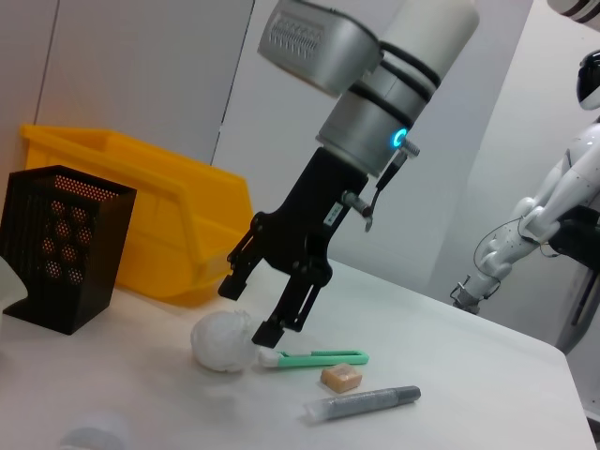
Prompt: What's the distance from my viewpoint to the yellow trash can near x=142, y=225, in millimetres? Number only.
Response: 533

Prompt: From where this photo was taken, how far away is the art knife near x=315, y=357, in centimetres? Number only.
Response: 50.8

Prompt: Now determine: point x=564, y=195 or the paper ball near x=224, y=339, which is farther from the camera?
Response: point x=564, y=195

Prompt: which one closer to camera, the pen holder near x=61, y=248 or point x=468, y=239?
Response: pen holder near x=61, y=248

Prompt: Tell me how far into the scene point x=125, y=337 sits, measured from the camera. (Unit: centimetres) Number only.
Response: 46.2

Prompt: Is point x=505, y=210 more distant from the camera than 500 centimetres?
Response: nope

